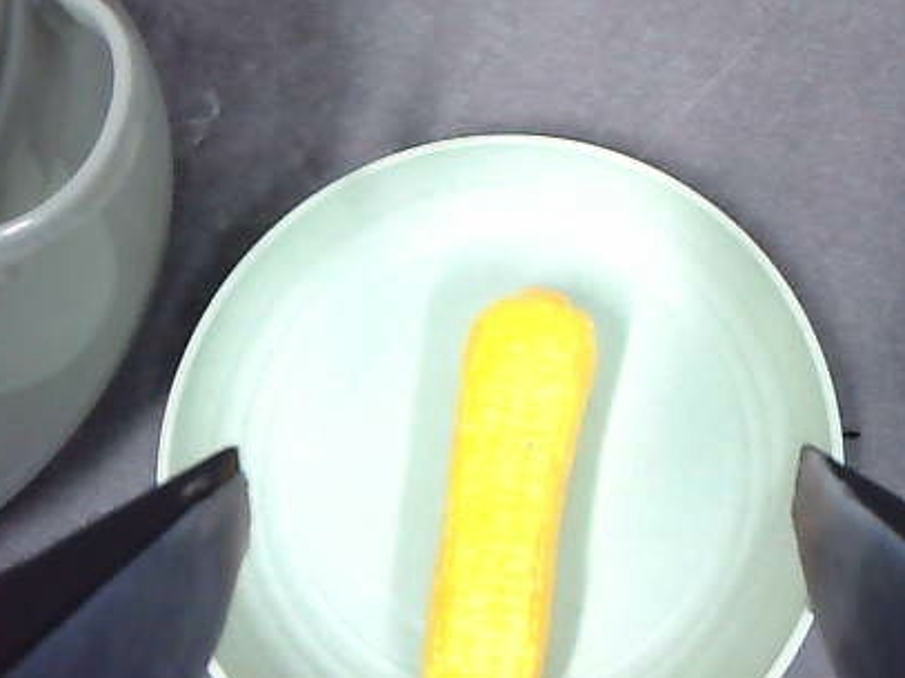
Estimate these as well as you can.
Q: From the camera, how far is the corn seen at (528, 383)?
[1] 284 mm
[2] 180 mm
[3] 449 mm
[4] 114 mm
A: 1
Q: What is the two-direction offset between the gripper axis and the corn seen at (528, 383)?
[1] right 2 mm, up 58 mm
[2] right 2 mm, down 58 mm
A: 2
